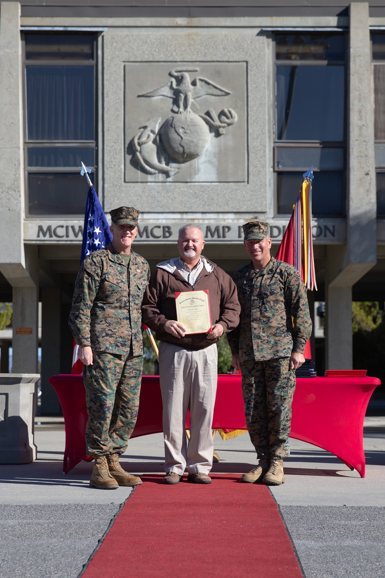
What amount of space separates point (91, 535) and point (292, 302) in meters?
2.70

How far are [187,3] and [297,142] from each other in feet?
12.2

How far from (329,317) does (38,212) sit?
278 inches

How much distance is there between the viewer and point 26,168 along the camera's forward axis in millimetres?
13820

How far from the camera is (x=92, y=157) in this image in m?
13.8

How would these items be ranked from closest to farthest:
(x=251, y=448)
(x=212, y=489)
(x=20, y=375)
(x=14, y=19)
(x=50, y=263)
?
1. (x=212, y=489)
2. (x=20, y=375)
3. (x=251, y=448)
4. (x=14, y=19)
5. (x=50, y=263)

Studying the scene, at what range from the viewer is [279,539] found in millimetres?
3494

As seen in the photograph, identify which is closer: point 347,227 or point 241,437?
point 241,437

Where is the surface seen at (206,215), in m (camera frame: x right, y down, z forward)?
(0.30, -1.54, 13.59)

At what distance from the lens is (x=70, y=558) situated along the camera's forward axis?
310cm

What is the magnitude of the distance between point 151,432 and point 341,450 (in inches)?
68.5

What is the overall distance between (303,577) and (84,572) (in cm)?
99

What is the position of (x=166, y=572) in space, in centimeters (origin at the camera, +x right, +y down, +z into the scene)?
(-12, 129, 293)

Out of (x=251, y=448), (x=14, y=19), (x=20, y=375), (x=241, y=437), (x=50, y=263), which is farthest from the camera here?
(x=50, y=263)

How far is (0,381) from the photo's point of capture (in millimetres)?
6730

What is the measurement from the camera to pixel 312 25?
13.7m

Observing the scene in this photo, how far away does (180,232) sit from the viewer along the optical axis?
548 cm

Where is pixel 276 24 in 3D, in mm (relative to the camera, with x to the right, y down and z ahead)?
(1786, -5611, 13672)

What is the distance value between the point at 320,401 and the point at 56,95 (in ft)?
34.8

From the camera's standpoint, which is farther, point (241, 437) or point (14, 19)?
point (14, 19)

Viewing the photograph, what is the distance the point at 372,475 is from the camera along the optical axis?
5961mm

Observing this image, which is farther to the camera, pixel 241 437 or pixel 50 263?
pixel 50 263

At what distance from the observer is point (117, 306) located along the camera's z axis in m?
5.16
